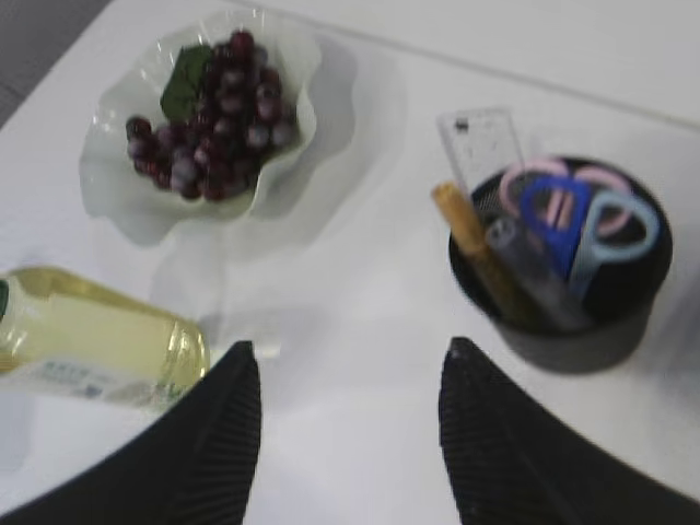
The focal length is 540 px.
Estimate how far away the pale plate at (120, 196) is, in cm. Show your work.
Physical size ≈ 20.3 cm
Opposite edges: (112, 221), (299, 25)
Size in pixels = √((299 − 112)² + (221 − 25)²) = 271 px
Depth = focal length × physical size / size in pixels = 540 × 20.3 / 271 = 40.5 cm
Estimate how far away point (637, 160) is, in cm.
31.7
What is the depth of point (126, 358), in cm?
31.2
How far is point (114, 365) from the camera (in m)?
0.306
